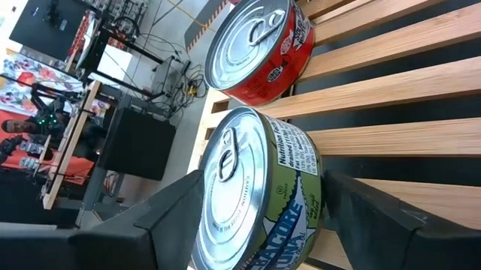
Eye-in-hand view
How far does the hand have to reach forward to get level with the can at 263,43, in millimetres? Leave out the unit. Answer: 75
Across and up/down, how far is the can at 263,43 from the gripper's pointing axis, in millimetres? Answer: right: 3, up: 59
